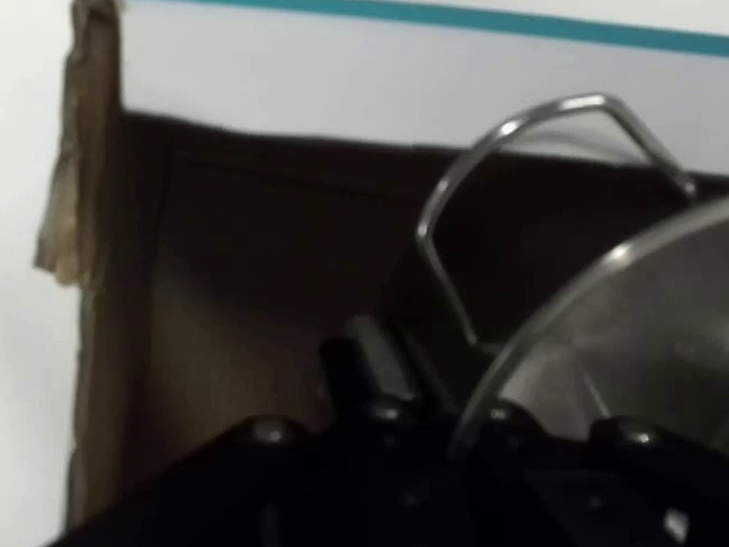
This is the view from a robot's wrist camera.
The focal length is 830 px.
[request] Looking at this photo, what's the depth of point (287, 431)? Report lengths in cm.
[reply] 12 cm
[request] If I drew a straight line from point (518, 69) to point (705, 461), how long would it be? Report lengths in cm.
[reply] 21 cm
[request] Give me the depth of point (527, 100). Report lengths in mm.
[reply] 313 mm
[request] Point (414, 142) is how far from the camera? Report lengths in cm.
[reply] 31 cm
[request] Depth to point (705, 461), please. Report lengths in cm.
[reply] 13 cm
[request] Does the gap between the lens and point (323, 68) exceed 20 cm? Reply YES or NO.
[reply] YES
